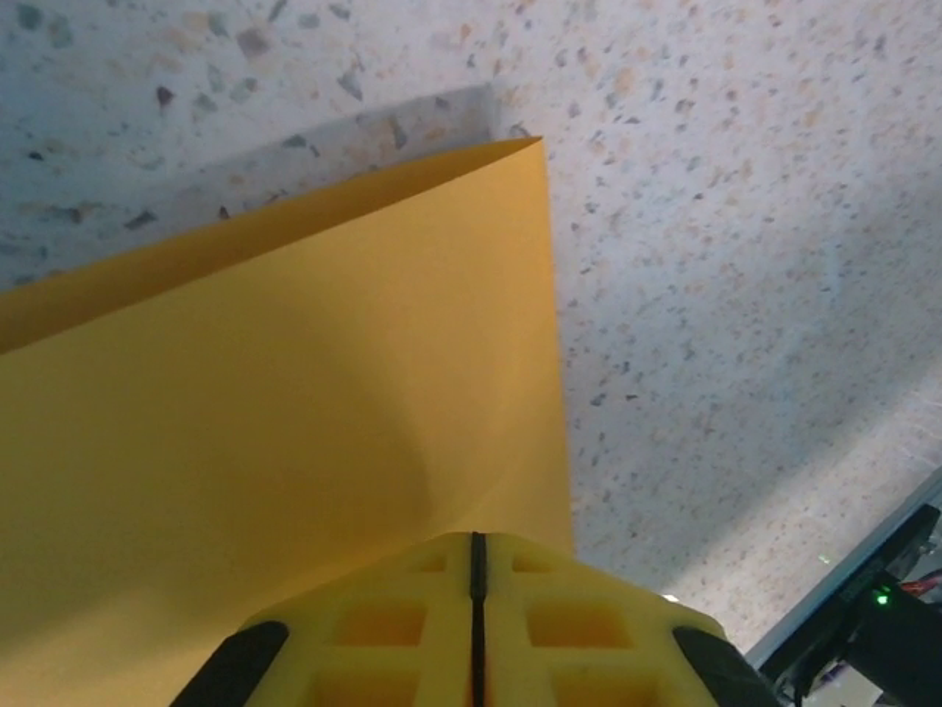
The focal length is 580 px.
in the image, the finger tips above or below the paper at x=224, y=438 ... below
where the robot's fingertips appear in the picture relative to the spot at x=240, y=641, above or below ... above
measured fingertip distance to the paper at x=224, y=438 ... 4.6cm
